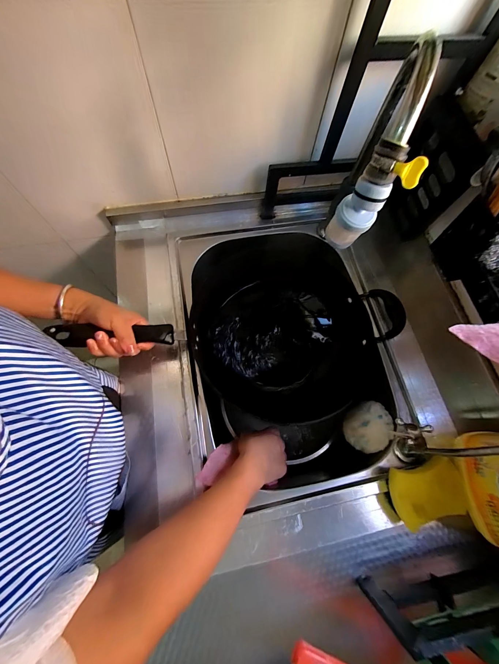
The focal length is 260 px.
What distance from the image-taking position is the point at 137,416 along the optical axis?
1.474 feet

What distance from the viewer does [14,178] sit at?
0.42 metres

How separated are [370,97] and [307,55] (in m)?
0.11

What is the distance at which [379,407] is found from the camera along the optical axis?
435 mm

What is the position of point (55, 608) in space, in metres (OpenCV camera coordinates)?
(-0.130, 0.187, 0.178)

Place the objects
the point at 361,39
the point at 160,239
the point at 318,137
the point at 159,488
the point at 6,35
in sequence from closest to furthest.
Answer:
the point at 6,35, the point at 361,39, the point at 318,137, the point at 159,488, the point at 160,239

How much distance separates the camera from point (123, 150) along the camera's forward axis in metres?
0.41

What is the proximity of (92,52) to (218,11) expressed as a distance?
0.15 m

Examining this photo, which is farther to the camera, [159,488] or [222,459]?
[159,488]

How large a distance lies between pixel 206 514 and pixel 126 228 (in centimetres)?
51.0

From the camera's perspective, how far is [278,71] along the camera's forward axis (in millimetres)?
354

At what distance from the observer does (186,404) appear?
423 mm

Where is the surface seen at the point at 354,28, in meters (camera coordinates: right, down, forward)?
(0.124, -0.360, 0.313)

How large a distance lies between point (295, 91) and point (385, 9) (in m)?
0.12

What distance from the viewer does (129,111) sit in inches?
14.27

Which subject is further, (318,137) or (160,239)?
(160,239)

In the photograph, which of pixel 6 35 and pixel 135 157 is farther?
pixel 135 157

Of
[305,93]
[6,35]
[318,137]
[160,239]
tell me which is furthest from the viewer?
[160,239]

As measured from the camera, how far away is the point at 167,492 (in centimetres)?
49.3

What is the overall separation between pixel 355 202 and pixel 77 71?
0.36 metres

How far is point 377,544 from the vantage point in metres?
0.38

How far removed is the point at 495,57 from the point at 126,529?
0.81m

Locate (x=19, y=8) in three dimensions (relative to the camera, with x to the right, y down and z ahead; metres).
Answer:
(-0.229, -0.323, 0.263)
